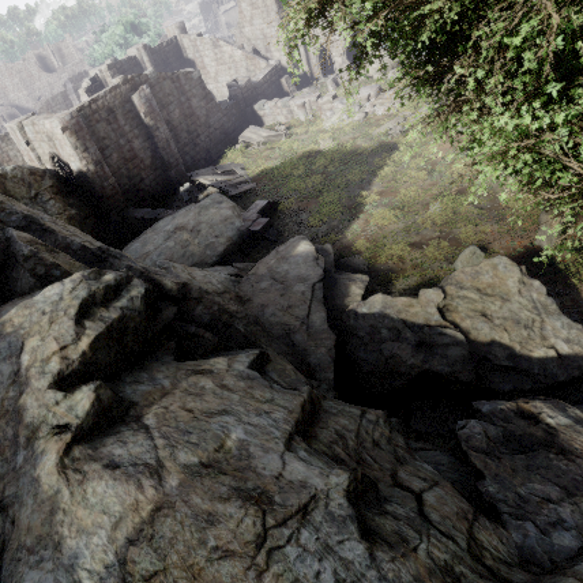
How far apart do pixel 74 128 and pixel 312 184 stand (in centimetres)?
1274

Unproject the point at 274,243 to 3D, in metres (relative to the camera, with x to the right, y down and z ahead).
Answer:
(-0.82, -2.18, 18.85)

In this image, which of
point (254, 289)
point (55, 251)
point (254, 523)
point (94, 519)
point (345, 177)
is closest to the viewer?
point (254, 523)

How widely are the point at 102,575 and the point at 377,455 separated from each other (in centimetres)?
326

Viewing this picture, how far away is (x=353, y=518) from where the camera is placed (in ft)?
13.9

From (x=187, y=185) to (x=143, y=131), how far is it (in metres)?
4.18

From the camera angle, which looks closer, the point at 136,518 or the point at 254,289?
the point at 136,518

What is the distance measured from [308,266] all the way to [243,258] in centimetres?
546

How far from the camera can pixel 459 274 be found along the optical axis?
10675 mm

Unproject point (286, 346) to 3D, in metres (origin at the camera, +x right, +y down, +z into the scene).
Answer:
(-0.17, 1.25, 10.44)

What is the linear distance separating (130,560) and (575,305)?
11693 mm

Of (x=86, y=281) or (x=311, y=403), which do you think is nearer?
(x=311, y=403)

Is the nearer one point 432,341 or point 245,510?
point 245,510

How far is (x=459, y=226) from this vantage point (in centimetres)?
1551

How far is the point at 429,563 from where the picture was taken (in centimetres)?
416

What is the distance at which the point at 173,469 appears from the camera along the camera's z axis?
15.5ft

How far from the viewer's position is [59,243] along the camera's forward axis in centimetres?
1190

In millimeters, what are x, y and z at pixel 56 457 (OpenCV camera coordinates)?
(-2777, 1926, 5014)

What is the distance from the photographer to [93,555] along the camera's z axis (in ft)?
13.5

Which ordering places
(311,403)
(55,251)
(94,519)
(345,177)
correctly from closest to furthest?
1. (94,519)
2. (311,403)
3. (55,251)
4. (345,177)

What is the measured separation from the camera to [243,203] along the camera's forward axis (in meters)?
23.0

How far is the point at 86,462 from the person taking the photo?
497 centimetres

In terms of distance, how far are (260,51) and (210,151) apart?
52.7ft
